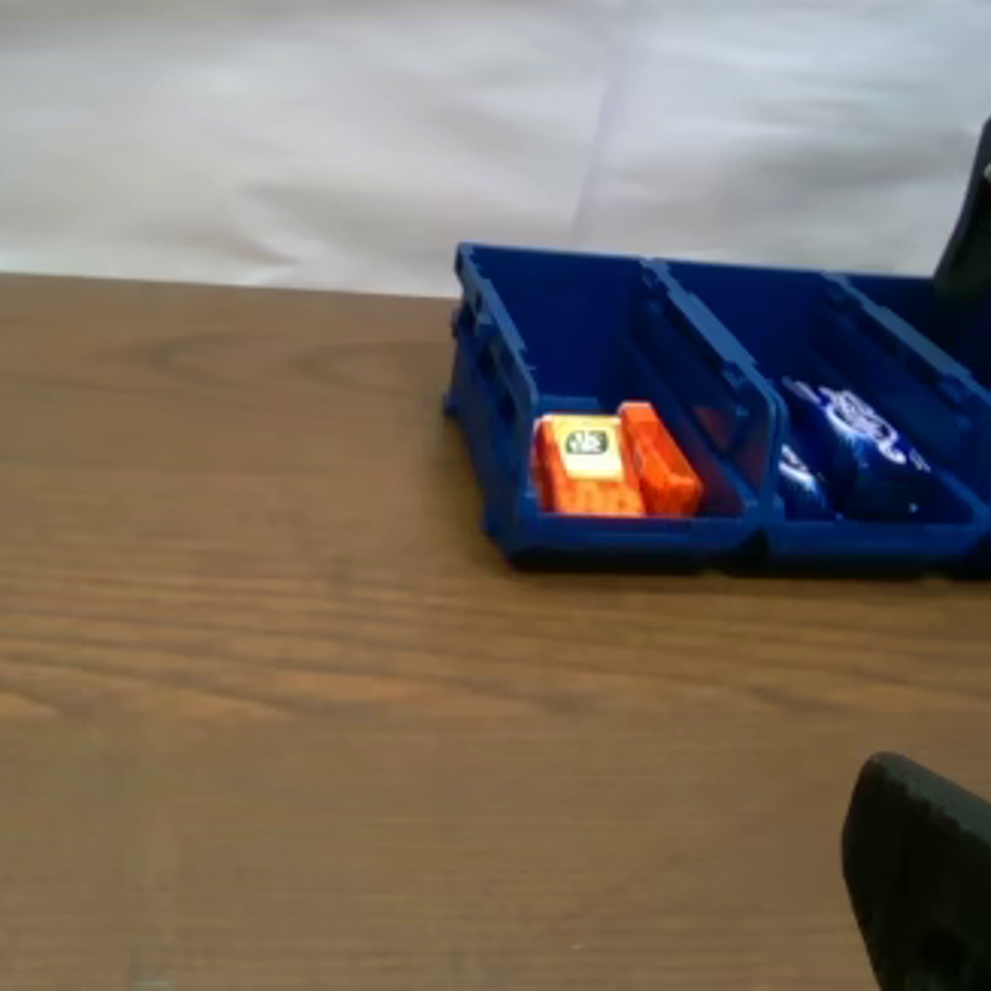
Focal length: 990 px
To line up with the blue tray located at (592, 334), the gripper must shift right.
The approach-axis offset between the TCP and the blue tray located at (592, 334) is 16 inches.
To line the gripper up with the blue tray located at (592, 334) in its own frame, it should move 4 inches to the right and 4 inches down.
